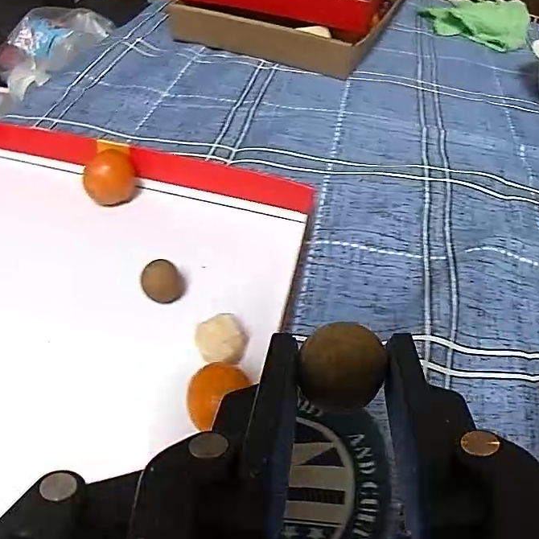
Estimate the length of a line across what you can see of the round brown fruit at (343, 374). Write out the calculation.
Actual size ≈ 2.0 cm
Edge pixels: (343, 322), (343, 409)
Size in the image = 409 - 322 = 87 px
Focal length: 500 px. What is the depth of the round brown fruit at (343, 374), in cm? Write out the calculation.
Distance from the camera = focal length × actual size / size in the image = 500 × 2.0 / 87 = 11.5 cm
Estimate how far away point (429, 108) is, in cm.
43.8
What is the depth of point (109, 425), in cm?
19.3
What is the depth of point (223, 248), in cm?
28.4
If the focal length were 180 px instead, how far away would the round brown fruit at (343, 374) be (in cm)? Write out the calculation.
Distance from the camera = focal length × actual size / size in the image = 180 × 2.0 / 87 = 4.1 cm
